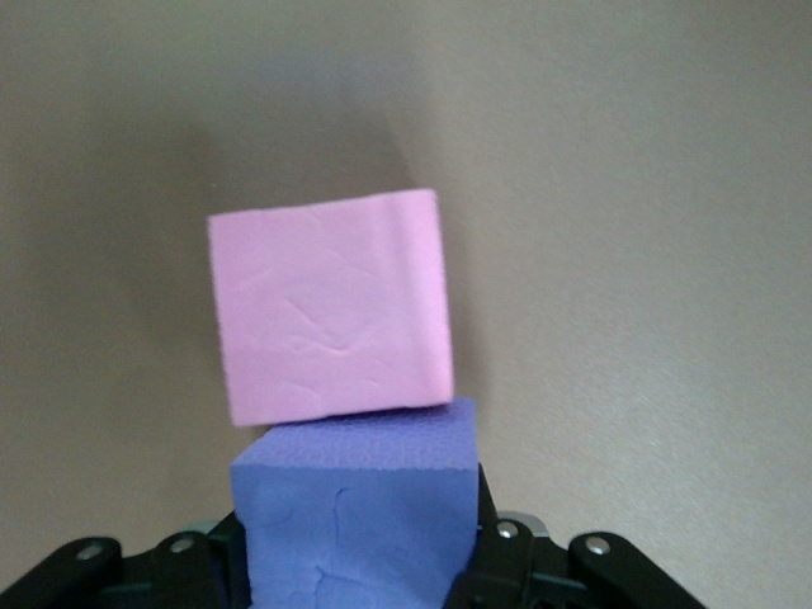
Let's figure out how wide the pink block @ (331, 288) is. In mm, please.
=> It measures about 62 millimetres.
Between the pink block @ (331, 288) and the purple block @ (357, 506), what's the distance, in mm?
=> roughly 55 millimetres
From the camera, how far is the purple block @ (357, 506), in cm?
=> Close to 10.7 centimetres.
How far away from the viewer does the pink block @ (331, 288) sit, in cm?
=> Approximately 13.1 centimetres.
